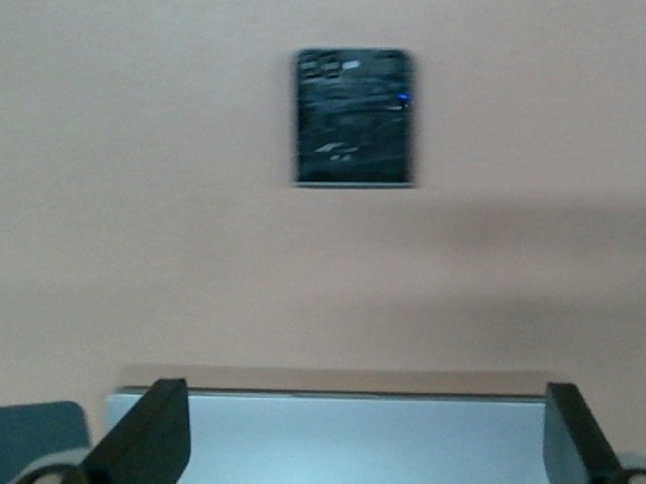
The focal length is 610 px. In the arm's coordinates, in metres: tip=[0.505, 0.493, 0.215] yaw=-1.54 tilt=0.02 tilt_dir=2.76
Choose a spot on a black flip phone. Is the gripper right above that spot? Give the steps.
Black flip phone: pixel (354, 90)
Going straight down, the gripper lands at: (394, 225)
Error right in the picture ≈ -0.023 m
Error up in the picture ≈ 0.086 m
Picture right, in the arm's axes = (cos(yaw), sin(yaw)) = (cos(-1.54), sin(-1.54)) = (0.031, -1.000)
Picture up, in the arm's axes = (-sin(yaw), cos(yaw)) = (1.000, 0.031)
Move = error right · picture right + error up · picture up = -0.023 · (0.031, -1.000) + 0.086 · (1.000, 0.031) = (0.085, 0.026) m
Goal = tip + move = (0.505, 0.493) + (0.085, 0.026) = (0.590, 0.519) m
Length of the move = √(0.085² + 0.026²) = 0.089 m
Lined up (within 0.02 m)? 0.089 ≥ 0.02, so no
